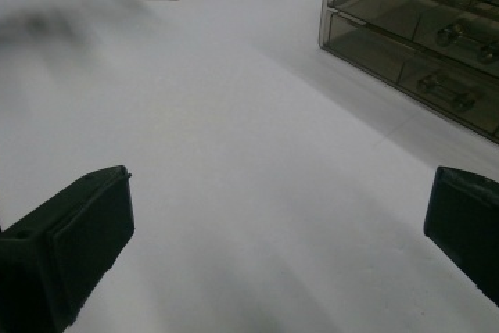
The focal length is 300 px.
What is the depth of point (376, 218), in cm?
16.4
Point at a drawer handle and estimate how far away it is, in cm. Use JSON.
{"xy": [460, 100], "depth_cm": 18.7}
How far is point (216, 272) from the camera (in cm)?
15.1
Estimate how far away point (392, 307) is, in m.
0.136
